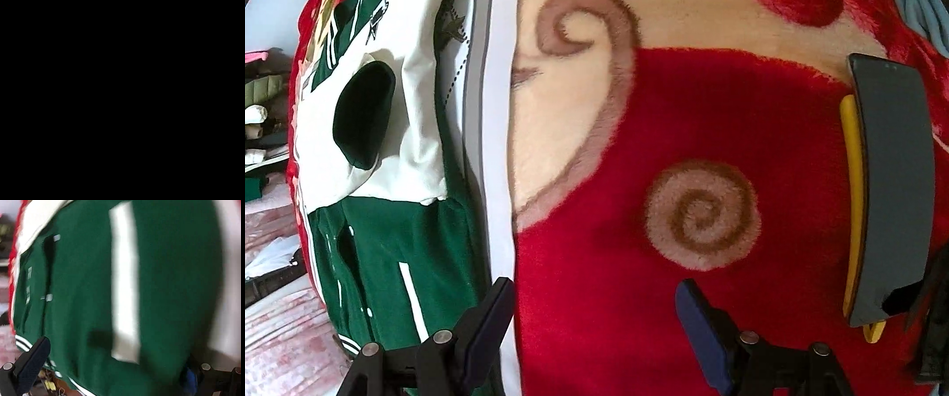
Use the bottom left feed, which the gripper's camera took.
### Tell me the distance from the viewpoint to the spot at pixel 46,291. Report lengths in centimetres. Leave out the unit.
22.4

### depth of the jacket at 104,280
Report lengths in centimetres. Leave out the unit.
13.4

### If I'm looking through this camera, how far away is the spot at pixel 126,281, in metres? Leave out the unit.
0.117

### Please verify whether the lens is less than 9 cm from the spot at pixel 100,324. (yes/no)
no

